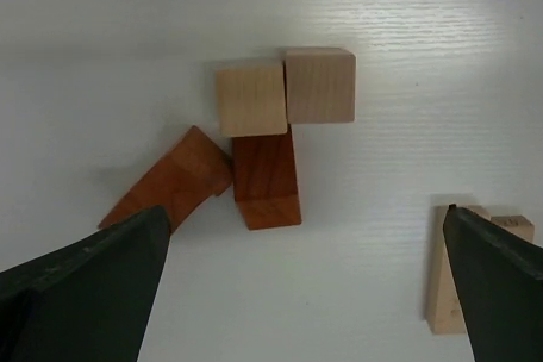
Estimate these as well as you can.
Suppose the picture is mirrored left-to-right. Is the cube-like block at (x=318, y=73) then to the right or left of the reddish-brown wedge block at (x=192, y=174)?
Left.

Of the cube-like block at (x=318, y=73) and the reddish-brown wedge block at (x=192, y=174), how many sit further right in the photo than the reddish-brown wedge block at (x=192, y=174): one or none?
One.

